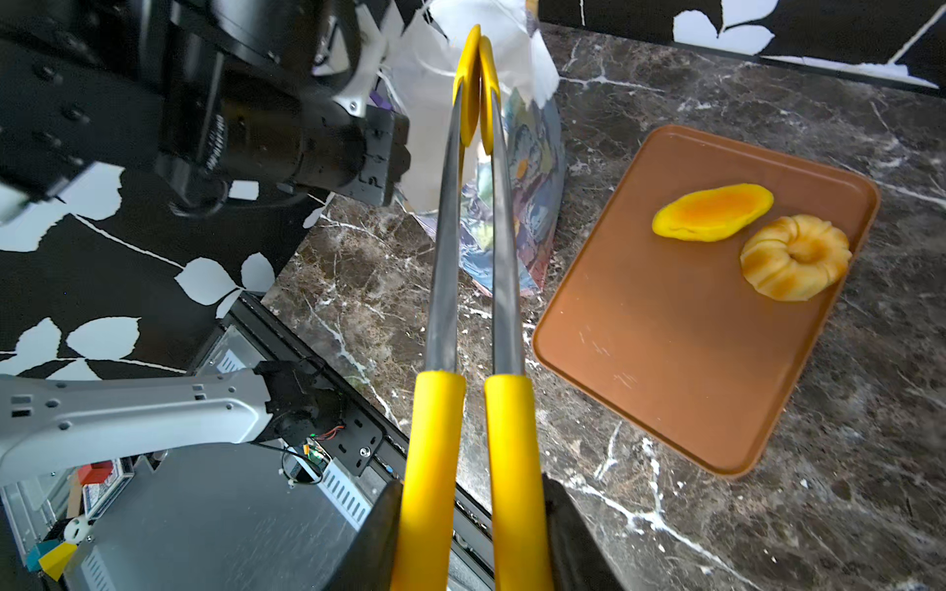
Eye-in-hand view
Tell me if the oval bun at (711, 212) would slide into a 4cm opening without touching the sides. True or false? false
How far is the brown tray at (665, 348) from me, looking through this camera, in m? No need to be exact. 0.41
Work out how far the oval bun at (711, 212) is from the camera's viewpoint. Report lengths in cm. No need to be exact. 40
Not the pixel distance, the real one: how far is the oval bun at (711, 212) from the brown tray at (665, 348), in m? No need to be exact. 0.16
